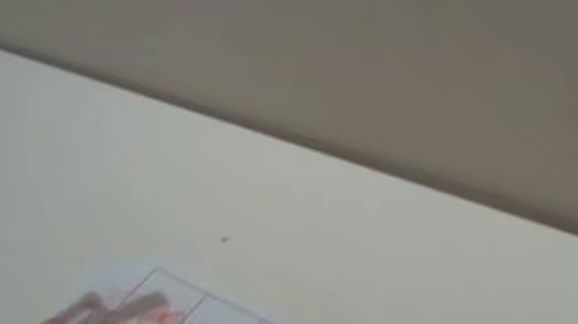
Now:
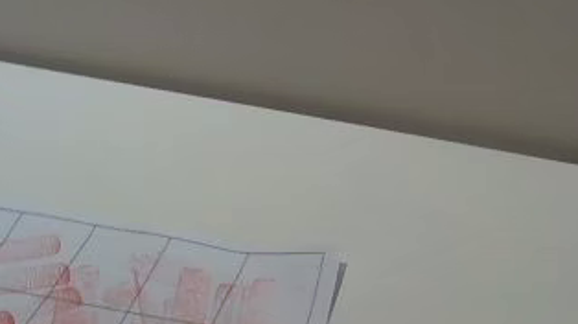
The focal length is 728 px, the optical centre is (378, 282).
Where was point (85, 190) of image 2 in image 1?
out of view
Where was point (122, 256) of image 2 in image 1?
out of view
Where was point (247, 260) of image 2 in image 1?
out of view
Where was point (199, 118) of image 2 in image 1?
[573, 292]
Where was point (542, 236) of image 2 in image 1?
out of view
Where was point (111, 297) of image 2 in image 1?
out of view
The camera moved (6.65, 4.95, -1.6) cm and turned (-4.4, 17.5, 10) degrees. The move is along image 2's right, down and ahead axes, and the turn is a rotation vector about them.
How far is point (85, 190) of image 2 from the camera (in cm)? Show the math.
In image 1: out of view, so can't triangulate
Depth ≈ 30.4 cm
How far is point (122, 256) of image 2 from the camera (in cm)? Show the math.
In image 1: out of view, so can't triangulate
Depth ≈ 28.0 cm
